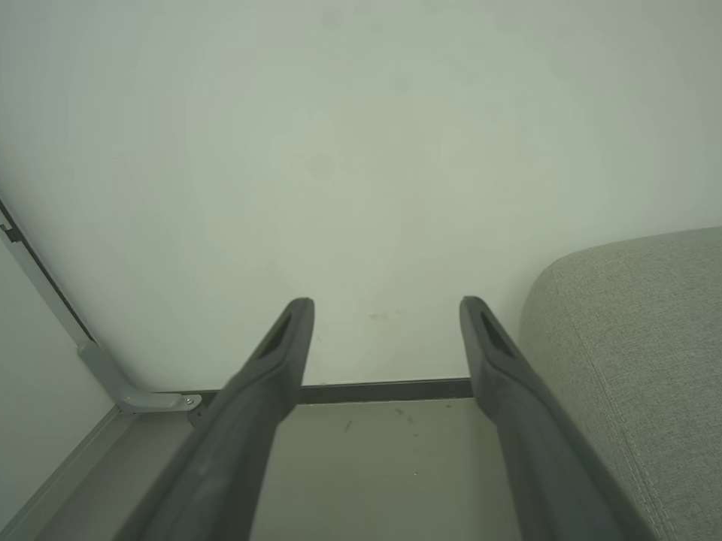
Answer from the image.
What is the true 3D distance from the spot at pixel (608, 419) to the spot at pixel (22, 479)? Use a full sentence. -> As the crow flies, the spot at pixel (608, 419) to the spot at pixel (22, 479) is 966 millimetres.
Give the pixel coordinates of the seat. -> (717, 361)
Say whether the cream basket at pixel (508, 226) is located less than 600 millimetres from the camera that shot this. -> I can't spot any cream basket.
